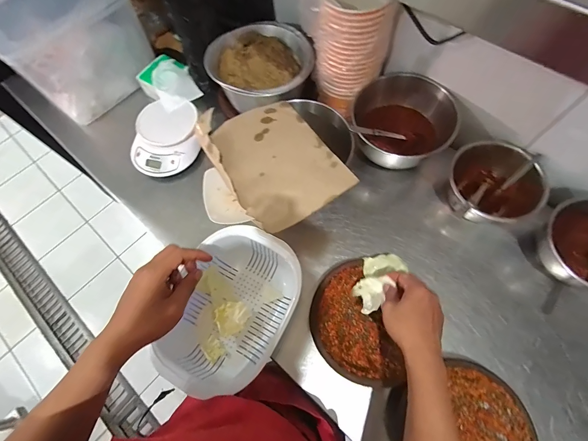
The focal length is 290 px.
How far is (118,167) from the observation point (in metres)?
0.821

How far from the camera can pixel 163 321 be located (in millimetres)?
338

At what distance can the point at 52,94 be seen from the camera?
2.119 ft

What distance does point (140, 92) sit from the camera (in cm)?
77.0

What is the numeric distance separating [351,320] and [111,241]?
5.041 ft

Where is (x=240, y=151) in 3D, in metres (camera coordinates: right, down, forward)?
(-0.101, -0.130, 0.541)

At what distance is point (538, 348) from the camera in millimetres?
489

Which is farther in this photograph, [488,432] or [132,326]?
[488,432]

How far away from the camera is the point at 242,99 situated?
2.225ft

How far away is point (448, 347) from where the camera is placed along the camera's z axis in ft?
1.708

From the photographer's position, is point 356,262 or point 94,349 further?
point 356,262

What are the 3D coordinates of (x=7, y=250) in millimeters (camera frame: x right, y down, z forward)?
(-1520, 161, 1520)

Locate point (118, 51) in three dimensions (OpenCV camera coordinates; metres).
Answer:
(-0.418, -0.402, 0.683)

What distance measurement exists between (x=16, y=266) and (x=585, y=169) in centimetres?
222.5

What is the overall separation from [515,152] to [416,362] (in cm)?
45.2

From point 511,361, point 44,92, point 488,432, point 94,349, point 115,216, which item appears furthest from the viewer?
point 115,216

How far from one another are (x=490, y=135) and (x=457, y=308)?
0.361 metres

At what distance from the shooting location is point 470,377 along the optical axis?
461 millimetres

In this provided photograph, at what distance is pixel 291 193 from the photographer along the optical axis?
0.508m

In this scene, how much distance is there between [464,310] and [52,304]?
5.889ft

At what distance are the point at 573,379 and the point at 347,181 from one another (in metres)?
0.494

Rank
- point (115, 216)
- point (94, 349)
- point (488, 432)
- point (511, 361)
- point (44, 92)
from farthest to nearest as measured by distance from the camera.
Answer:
1. point (115, 216)
2. point (44, 92)
3. point (511, 361)
4. point (488, 432)
5. point (94, 349)

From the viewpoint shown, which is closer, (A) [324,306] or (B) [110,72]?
(A) [324,306]
